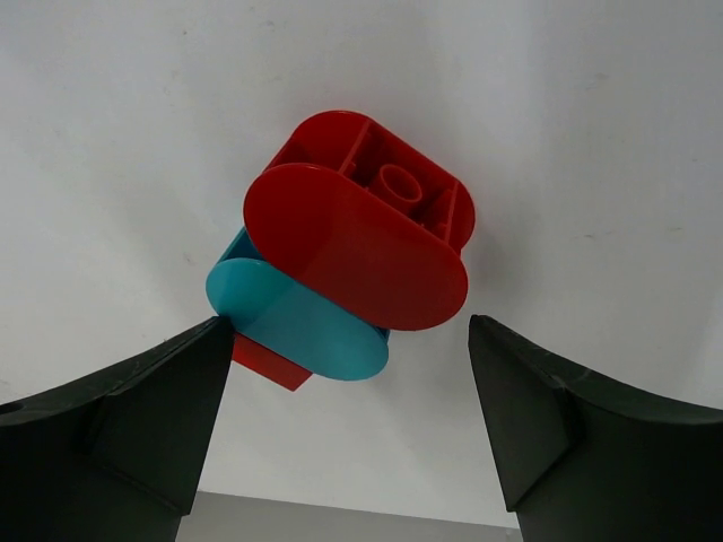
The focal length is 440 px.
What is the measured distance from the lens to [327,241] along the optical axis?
0.367 ft

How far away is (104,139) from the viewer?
147 millimetres

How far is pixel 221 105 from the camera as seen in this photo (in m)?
0.129

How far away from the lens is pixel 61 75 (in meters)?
0.134

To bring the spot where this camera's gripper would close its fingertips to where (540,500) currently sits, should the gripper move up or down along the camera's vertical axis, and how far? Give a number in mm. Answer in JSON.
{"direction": "down", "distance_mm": 30}

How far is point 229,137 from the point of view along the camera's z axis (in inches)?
5.35

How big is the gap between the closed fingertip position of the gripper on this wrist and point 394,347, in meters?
0.045

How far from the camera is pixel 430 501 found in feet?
0.953

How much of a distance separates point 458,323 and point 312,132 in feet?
0.295

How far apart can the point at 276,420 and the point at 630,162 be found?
0.729 ft

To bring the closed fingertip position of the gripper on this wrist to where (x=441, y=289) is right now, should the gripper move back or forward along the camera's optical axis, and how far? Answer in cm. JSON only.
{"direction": "back", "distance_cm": 3.5}

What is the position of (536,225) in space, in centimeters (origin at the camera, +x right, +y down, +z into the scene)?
(5.2, -1.6, 13.3)

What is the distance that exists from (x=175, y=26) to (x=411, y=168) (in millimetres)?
74

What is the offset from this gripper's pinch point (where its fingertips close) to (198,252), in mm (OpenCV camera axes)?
(-60, -26, 26)

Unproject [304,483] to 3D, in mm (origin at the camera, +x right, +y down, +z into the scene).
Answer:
(-44, 150, 320)

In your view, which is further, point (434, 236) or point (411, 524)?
point (411, 524)

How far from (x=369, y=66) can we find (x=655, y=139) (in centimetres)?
7.4

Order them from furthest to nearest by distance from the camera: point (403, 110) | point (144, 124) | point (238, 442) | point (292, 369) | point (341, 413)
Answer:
point (238, 442), point (341, 413), point (292, 369), point (144, 124), point (403, 110)

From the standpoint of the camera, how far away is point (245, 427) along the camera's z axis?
0.276 metres

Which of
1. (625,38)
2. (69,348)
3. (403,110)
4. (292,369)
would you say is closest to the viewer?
(625,38)

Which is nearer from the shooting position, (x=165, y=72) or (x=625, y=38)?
(x=625, y=38)

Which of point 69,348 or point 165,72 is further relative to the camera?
point 69,348

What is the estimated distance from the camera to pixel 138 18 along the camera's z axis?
0.385ft

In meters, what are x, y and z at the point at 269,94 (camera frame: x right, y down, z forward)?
(-0.027, -0.051, 0.124)

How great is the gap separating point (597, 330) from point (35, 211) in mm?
225

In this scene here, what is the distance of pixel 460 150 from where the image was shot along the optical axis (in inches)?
4.81

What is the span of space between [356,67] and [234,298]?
7.7 centimetres
